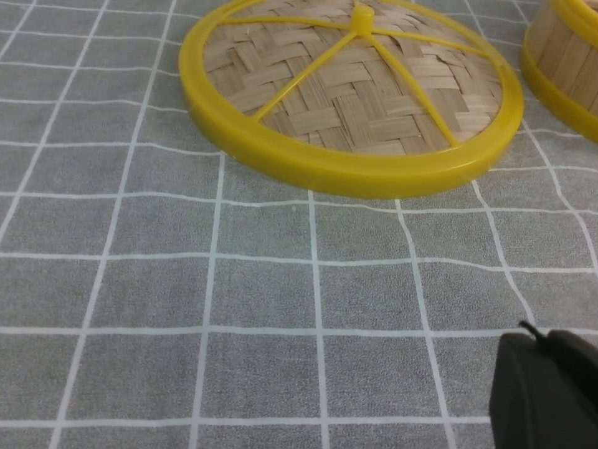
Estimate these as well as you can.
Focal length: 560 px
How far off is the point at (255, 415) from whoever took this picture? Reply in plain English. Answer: In camera coordinates, the point at (255, 415) has a depth of 21.4 cm.
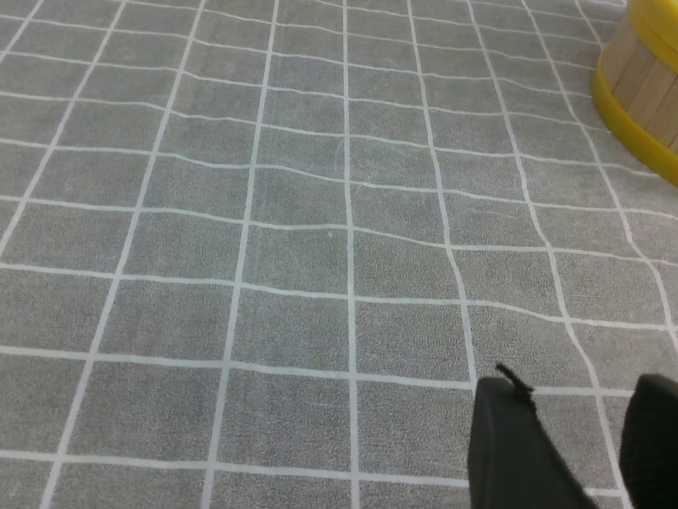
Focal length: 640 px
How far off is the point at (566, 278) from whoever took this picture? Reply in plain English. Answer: In camera coordinates, the point at (566, 278) has a depth of 30.0 cm.
